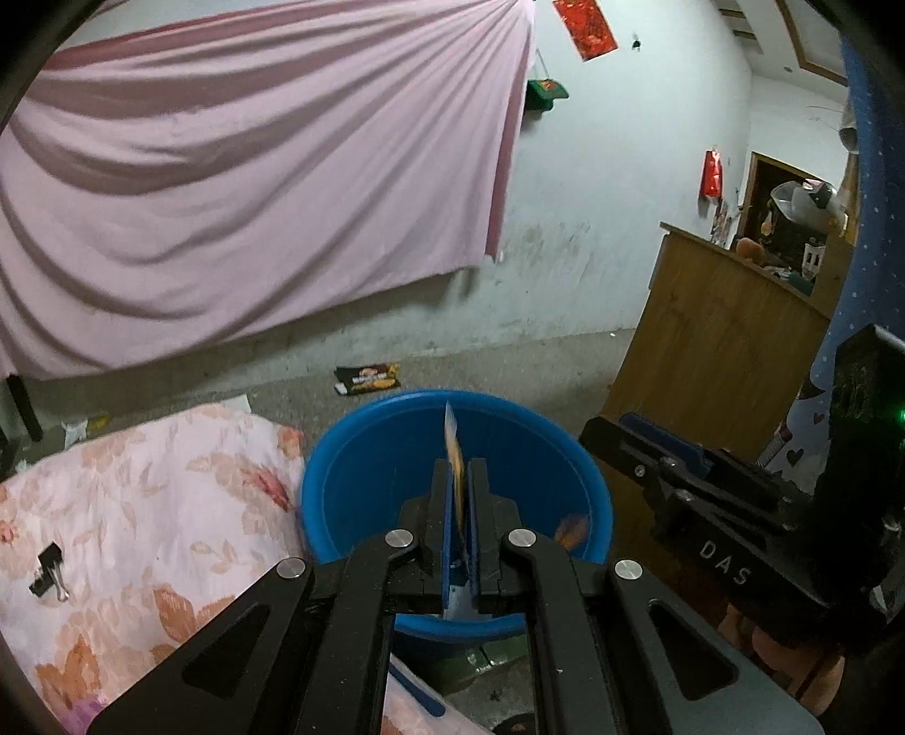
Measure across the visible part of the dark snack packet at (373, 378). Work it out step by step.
True size ~ 21.3 cm
Edges: (336, 382), (397, 377)
Size in pixels = sqrt((397 - 336)**2 + (382 - 377)**2) = 61 px
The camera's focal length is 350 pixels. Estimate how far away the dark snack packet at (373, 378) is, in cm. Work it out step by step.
Depth = focal length * true size / size in pixels = 350 * 21.3 / 61 = 122.2 cm
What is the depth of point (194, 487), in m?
0.175
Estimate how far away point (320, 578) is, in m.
0.065
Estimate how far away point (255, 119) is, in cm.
56.0
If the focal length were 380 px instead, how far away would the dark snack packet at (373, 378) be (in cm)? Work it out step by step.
Depth = focal length * true size / size in pixels = 380 * 21.3 / 61 = 132.7 cm
